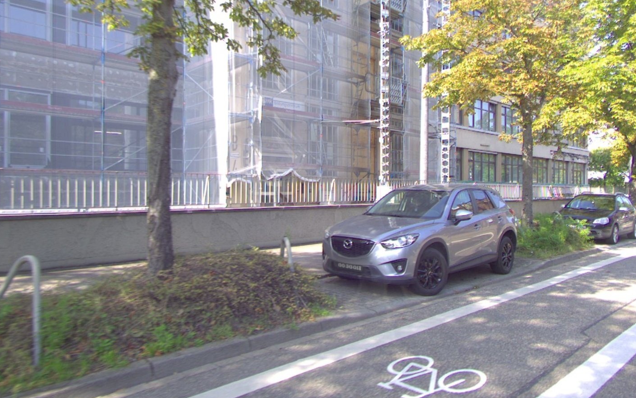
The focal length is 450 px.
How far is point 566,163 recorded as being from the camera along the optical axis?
50.8 metres

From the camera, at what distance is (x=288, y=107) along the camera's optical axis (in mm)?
16904

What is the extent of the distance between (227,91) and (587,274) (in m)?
13.7

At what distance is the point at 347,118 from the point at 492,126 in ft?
82.4

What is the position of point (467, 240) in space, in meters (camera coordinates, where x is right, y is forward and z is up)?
(2.45, 7.55, -0.66)

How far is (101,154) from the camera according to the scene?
49.0ft

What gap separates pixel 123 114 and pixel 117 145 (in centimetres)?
115

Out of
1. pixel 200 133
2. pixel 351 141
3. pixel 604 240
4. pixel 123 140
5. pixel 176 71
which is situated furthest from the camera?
pixel 351 141

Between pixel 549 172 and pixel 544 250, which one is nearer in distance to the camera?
pixel 544 250

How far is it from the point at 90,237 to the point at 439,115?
20.0 m

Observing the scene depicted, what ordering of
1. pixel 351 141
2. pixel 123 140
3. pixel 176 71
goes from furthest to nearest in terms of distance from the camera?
pixel 351 141 → pixel 123 140 → pixel 176 71

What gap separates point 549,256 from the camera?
10029mm

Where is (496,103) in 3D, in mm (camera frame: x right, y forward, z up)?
(15393, 39532, 7964)

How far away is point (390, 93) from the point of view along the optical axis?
20987 mm

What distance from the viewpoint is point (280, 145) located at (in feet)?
59.7

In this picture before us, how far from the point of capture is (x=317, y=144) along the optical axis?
17895 millimetres

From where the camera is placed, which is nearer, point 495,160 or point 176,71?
point 176,71

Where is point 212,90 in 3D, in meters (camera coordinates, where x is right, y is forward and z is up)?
(-3.71, 15.31, 3.67)

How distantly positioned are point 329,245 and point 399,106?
1830cm

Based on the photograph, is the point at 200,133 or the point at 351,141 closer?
the point at 200,133

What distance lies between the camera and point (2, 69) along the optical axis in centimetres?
1419

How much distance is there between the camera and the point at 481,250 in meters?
8.00

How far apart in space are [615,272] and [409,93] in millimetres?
14984
